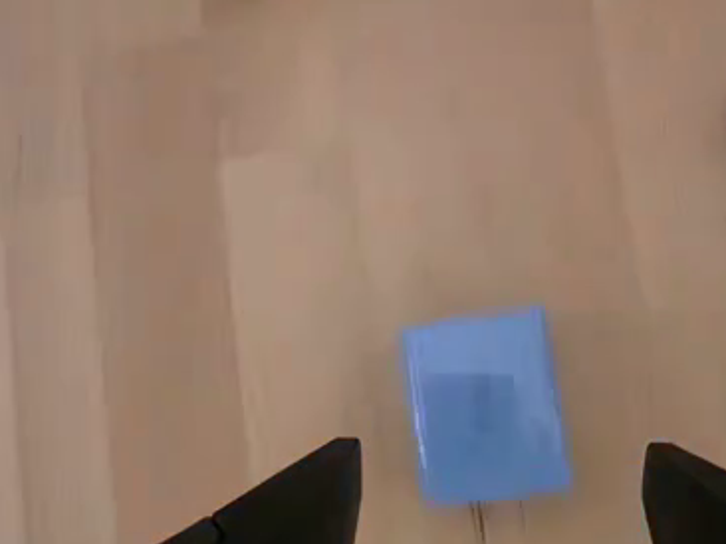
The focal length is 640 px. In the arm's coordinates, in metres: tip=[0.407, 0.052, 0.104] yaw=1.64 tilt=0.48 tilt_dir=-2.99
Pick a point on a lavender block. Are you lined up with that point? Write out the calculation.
Lavender block: at (483, 406)
Where the gripper would land: (488, 456)
Offset right in the picture ~ -0.002 m
Offset up in the picture ~ 0.013 m
Picture right, in the arm's axes = (cos(yaw), sin(yaw)) = (cos(1.64), sin(1.64)) = (-0.069, 0.998)
Picture up, in the arm's axes = (-sin(yaw), cos(yaw)) = (-0.998, -0.069)
Move = offset right * picture right + offset up * picture up = -0.002 * (-0.069, 0.998) + 0.013 * (-0.998, -0.069) = (-0.013, -0.003) m
Target = tip + move = (0.407, 0.052) + (-0.013, -0.003) = (0.394, 0.049) m
Distance to move = sqrt((-0.013)**2 + (-0.003)**2) = 0.013 m
Lined up (within 0.02 m)? 0.013 < 0.02, so yes
